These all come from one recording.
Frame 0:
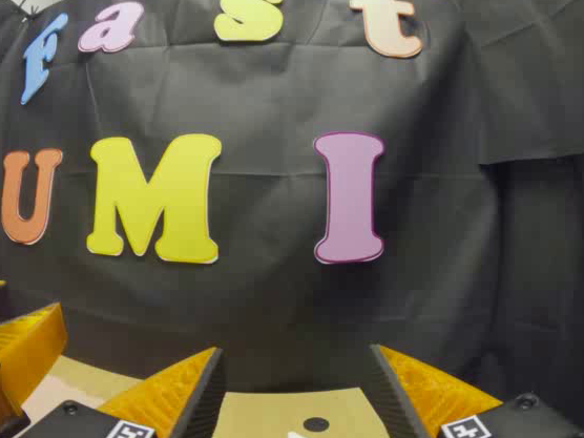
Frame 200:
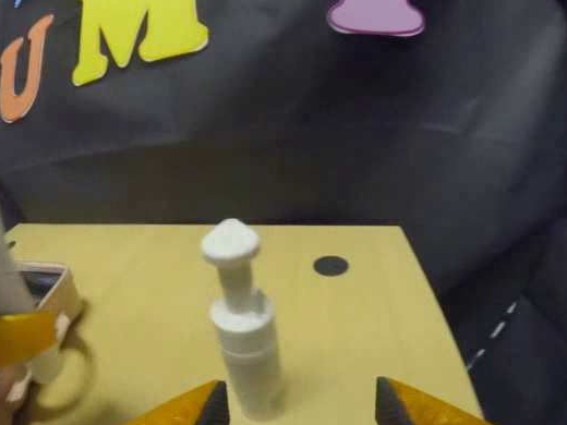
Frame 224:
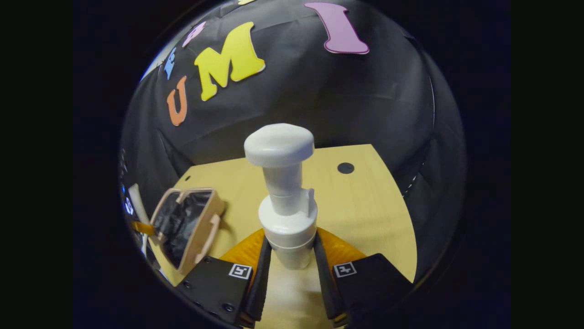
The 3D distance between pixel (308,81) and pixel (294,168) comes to fifty-one centimetres.
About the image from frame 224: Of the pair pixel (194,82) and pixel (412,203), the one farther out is pixel (412,203).
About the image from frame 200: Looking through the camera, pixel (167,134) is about sixty-seven centimetres away.
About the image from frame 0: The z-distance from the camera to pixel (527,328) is sixty-six centimetres.
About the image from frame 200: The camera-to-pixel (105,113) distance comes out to sixty-six centimetres.
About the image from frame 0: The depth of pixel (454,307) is seventy-five centimetres.
